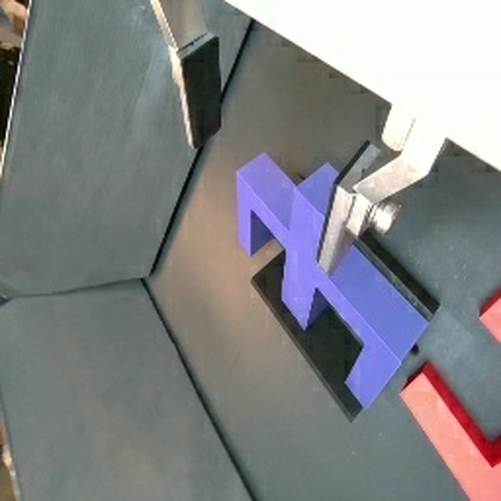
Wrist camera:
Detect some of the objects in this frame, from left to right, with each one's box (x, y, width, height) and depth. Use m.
- purple plastic block: [237, 155, 192, 252], 0.229 m
- black plastic base: [252, 233, 186, 188], 0.251 m
- red plastic block: [401, 364, 100, 137], 0.187 m
- red plastic block: [479, 292, 22, 50], 0.182 m

